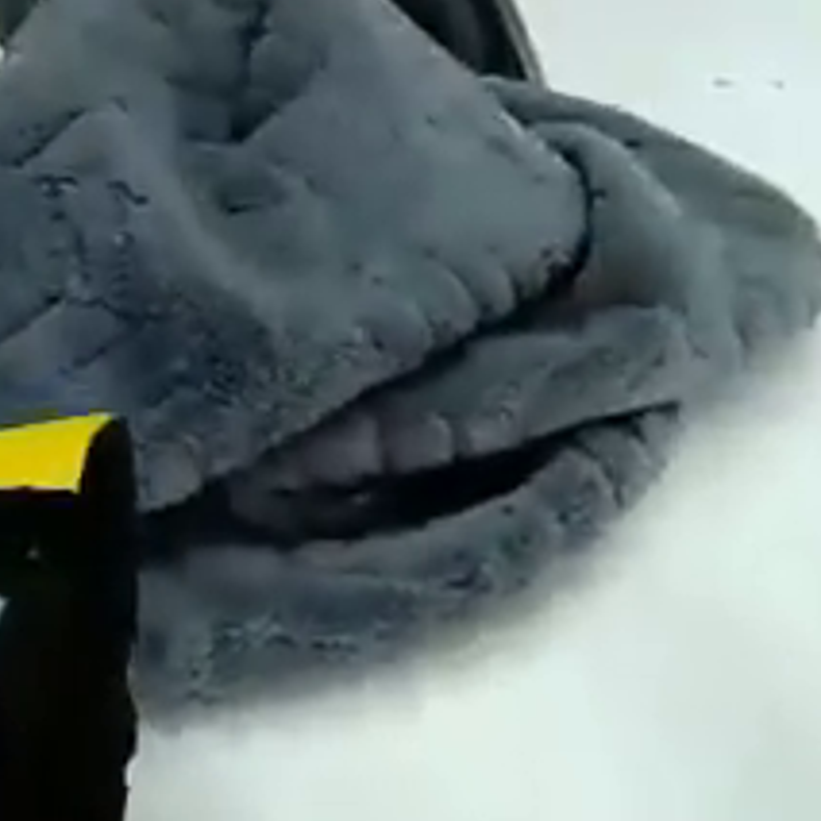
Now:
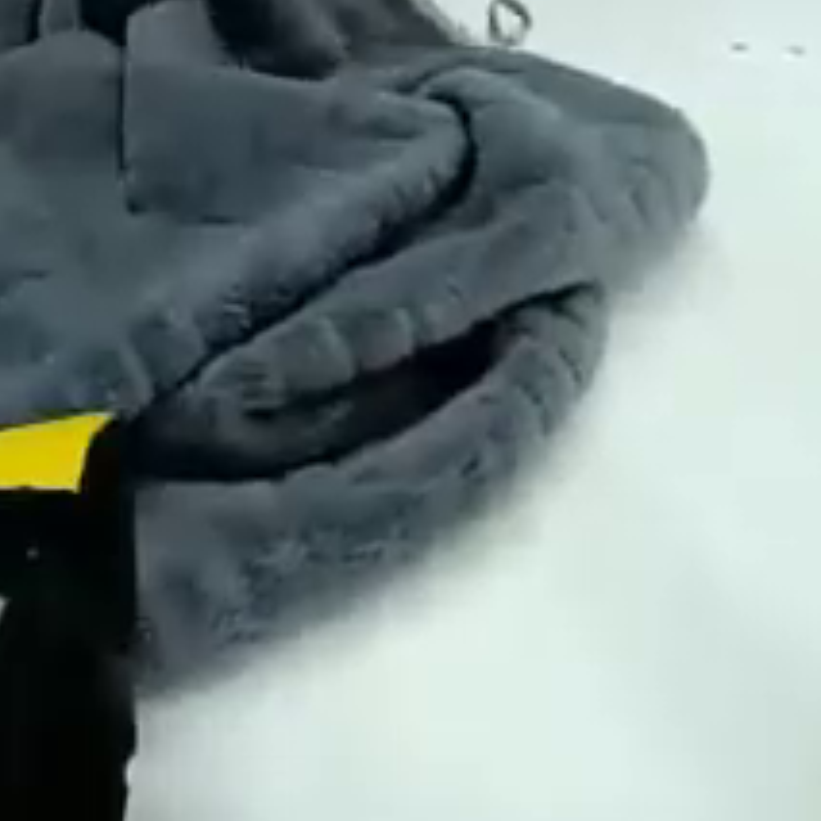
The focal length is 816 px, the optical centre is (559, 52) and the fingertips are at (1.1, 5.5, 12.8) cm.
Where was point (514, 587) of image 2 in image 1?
[568, 654]
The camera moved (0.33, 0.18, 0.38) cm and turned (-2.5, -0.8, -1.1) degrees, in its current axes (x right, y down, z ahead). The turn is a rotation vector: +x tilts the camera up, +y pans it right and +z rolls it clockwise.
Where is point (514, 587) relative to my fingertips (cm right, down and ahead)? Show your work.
Match in image 1: (568, 654)
Lens distortion: too large to triangulate
Estimated depth ≈ 15.4 cm
Right of the camera ≈ -1.0 cm
Down from the camera ≈ 12.0 cm
From the fingertips = (right, down, depth) - fingertips = (-1.0, 12.0, 15.4) - (1.1, 5.5, 12.8) = (-2.1, 6.5, 2.6) cm
If I closed now, would that point be between the fingertips? no
